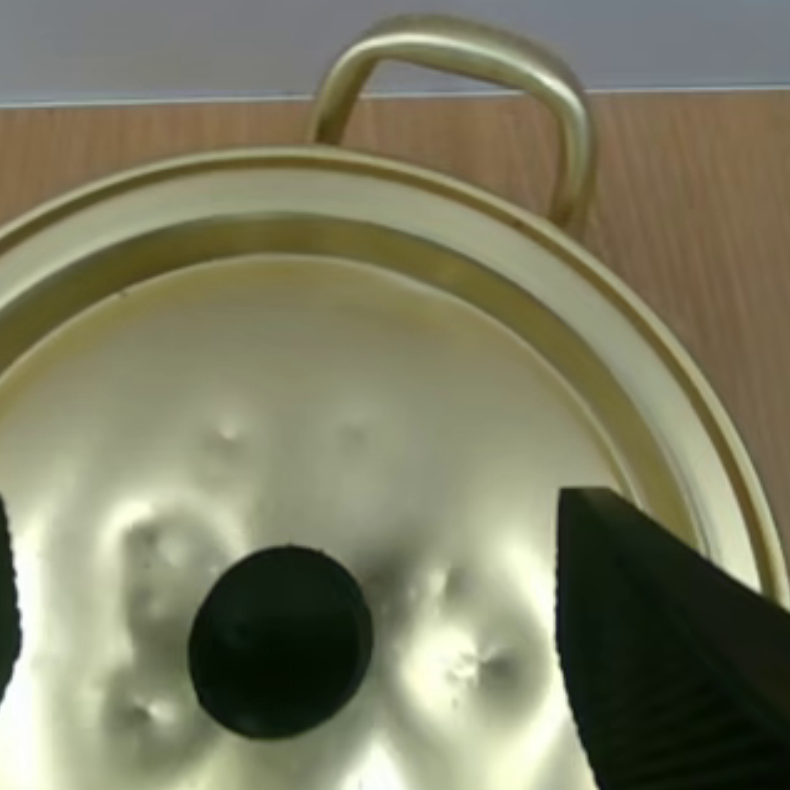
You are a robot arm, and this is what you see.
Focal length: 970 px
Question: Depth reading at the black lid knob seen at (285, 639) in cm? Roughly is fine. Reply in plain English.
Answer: It's about 15 cm away.

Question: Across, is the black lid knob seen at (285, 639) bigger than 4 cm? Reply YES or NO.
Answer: NO

